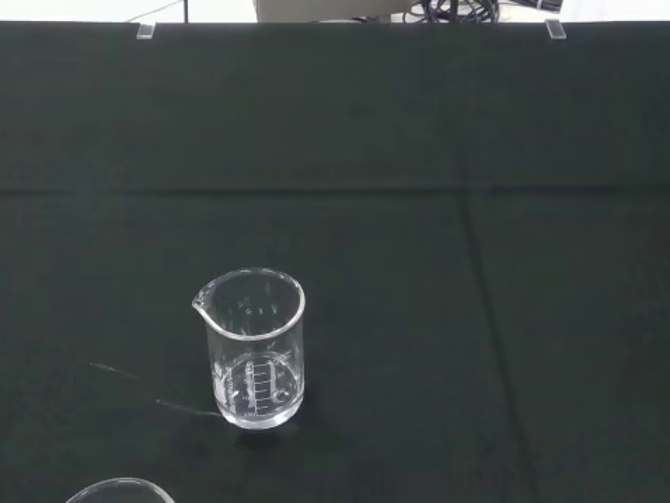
Question: Say whether pixel (234, 416) is located less than 100 centimeters from the camera that shot this. Answer yes or no.
Answer: yes

Question: Say whether pixel (167, 0) is located less than 600 centimeters from the camera that shot this. Answer yes or no.
Answer: yes

Question: Say whether pixel (35, 294) is located less than 100 centimeters from the camera that shot this. Answer yes or no.
Answer: yes

Question: Say whether pixel (124, 381) is located less than 160 centimeters from the camera that shot this. Answer yes or no.
Answer: yes

Question: Say whether pixel (386, 440) is located less than 20 centimeters from the camera that shot this. Answer yes or no.
Answer: no

Question: Say whether pixel (376, 66) is located less than 41 centimeters from the camera that shot this. Answer yes or no.
Answer: no

